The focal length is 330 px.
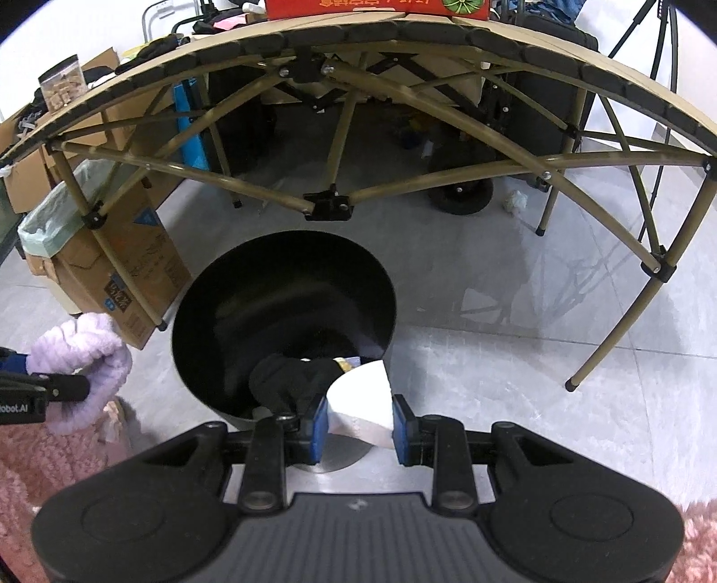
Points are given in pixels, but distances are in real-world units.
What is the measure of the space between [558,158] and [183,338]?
39.2 centimetres

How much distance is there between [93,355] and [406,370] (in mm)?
468

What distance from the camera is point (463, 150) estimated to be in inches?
25.89

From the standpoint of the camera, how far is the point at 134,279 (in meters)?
0.543

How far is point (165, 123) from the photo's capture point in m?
0.792

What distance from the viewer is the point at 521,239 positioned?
0.733 m

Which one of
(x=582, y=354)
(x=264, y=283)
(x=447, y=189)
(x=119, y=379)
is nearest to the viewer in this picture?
(x=119, y=379)

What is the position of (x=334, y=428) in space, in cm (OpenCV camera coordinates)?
(-1.1, 4.6, 14.2)

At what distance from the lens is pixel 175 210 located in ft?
2.934

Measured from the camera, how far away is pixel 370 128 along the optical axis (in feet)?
3.685

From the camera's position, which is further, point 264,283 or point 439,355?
point 439,355

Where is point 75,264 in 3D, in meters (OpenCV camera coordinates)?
(-0.471, -0.099, 0.397)

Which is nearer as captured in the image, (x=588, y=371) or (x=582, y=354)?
(x=588, y=371)

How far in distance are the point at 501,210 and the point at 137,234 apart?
863 millimetres

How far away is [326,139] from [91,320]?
3.665ft

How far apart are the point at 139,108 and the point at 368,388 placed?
1.017 m

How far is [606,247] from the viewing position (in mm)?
720

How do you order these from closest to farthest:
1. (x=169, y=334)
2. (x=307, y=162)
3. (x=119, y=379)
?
(x=119, y=379) → (x=169, y=334) → (x=307, y=162)

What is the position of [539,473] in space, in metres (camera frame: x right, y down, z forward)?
(0.039, 0.032, 0.060)

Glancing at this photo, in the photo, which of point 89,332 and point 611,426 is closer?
point 89,332

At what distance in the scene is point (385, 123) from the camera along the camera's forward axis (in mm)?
1127

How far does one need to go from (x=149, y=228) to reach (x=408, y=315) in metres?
0.544

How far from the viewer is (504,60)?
11.8 centimetres
